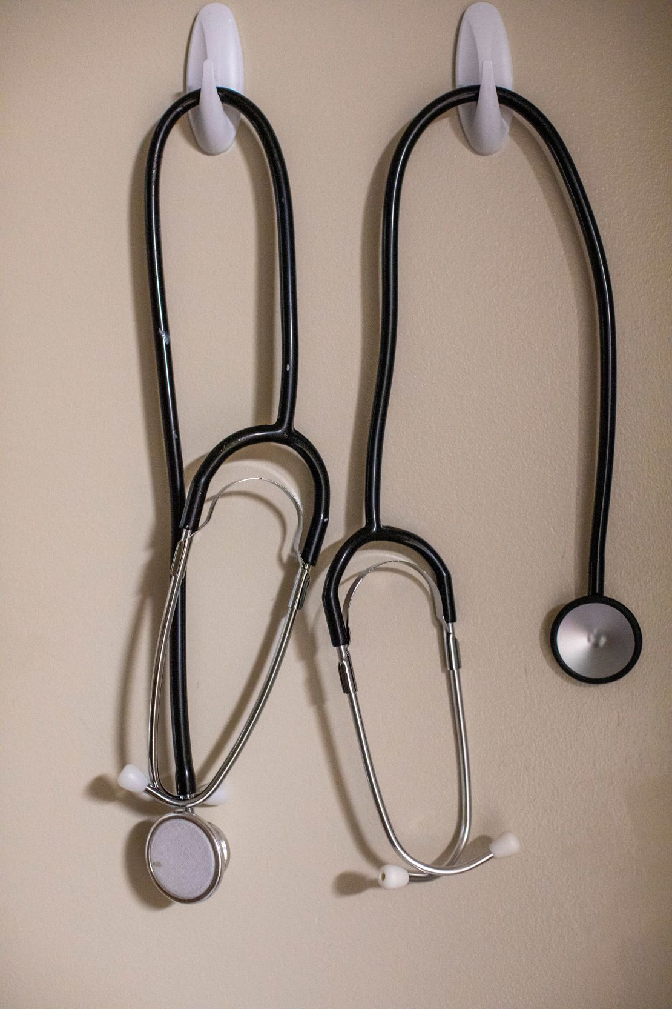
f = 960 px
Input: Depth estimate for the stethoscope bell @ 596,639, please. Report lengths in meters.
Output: 0.468m
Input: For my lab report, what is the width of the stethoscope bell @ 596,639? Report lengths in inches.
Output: 1.7in
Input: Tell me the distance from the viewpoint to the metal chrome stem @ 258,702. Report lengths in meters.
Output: 0.474m
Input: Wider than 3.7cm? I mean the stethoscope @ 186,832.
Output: yes
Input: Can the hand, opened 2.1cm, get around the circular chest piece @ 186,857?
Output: no
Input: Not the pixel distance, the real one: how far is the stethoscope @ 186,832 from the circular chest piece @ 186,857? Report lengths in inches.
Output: 0.5in
